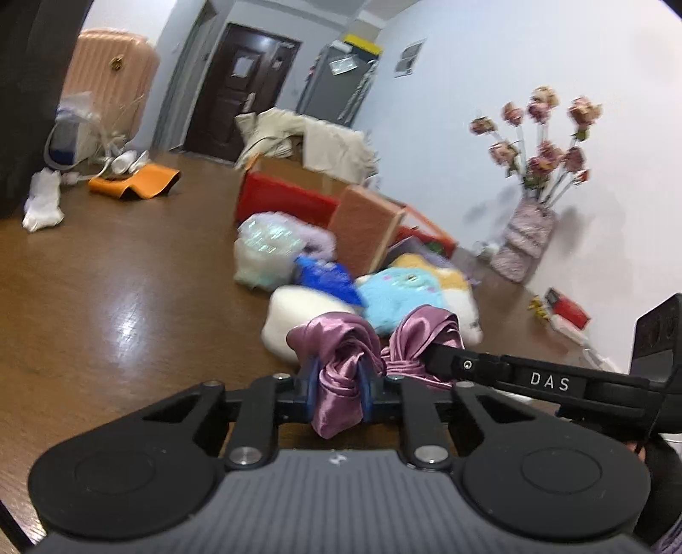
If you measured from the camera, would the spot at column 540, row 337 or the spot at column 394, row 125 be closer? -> The spot at column 540, row 337
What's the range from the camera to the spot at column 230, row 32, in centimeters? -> 336.0cm
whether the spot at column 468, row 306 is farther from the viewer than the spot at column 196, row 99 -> Nope
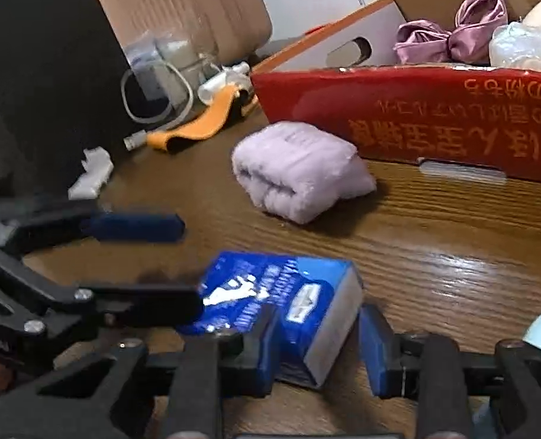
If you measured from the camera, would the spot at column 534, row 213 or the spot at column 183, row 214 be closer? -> The spot at column 534, row 213
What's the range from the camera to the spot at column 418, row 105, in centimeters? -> 23.9cm
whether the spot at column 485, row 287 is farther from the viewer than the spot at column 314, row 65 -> Nope
